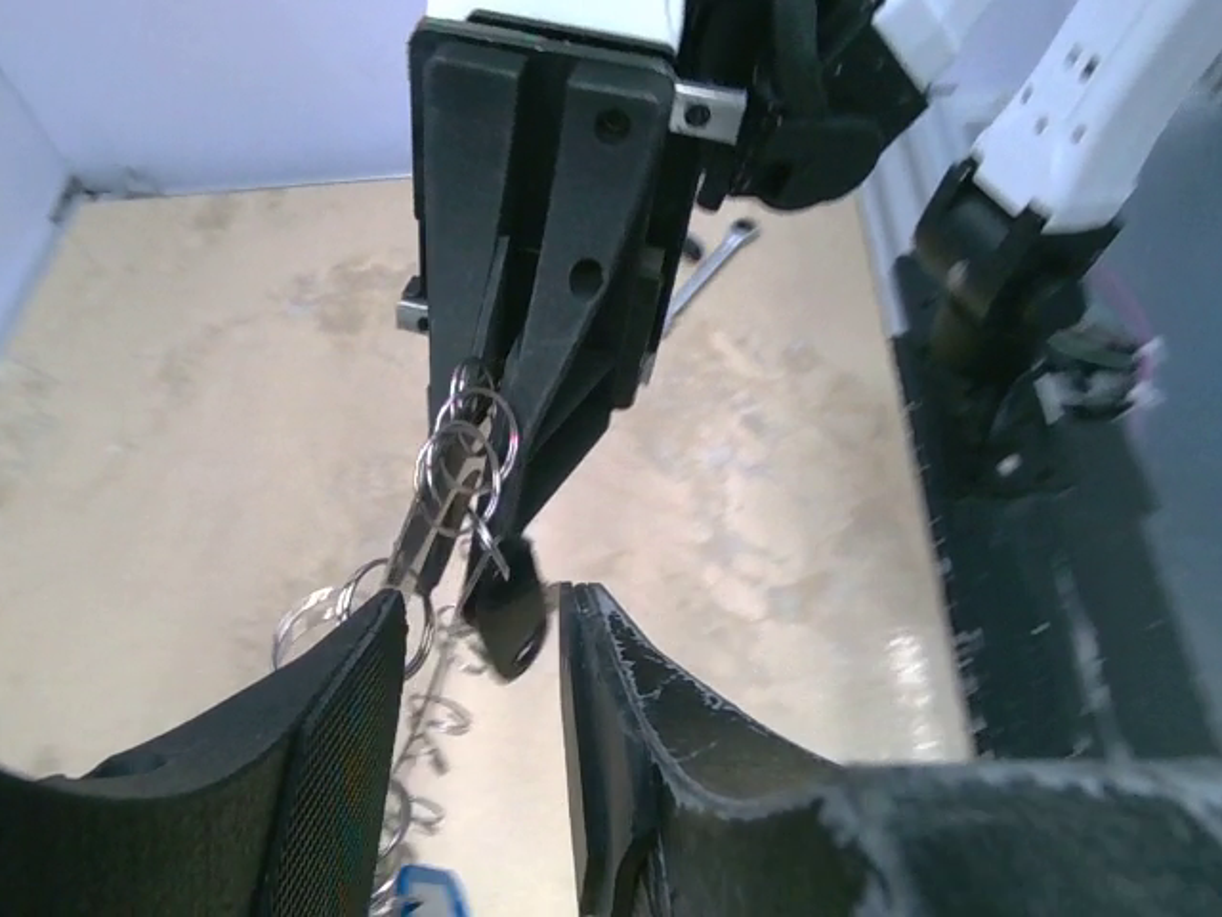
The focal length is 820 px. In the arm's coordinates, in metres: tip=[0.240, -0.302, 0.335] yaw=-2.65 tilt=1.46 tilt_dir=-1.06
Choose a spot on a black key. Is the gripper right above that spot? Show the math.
Black key: pixel (508, 602)
Going straight down, the gripper lands at: (619, 883)
Error right in the image ~ -0.006 m
Error up in the image ~ 0.023 m
Image right, in the arm's axes = (cos(yaw), sin(yaw)) = (cos(-2.65), sin(-2.65)) = (-0.882, -0.472)
Image up, in the arm's axes = (-sin(yaw), cos(yaw)) = (0.472, -0.882)
Move = error right * image right + error up * image up = -0.006 * (-0.882, -0.472) + 0.023 * (0.472, -0.882) = (0.016, -0.017) m
Goal = tip + move = (0.240, -0.302) + (0.016, -0.017) = (0.256, -0.319) m
Length of the move = sqrt(0.016**2 + (-0.017)**2) = 0.023 m
Lined up (within 0.02 m)? 0.023 >= 0.02, so no
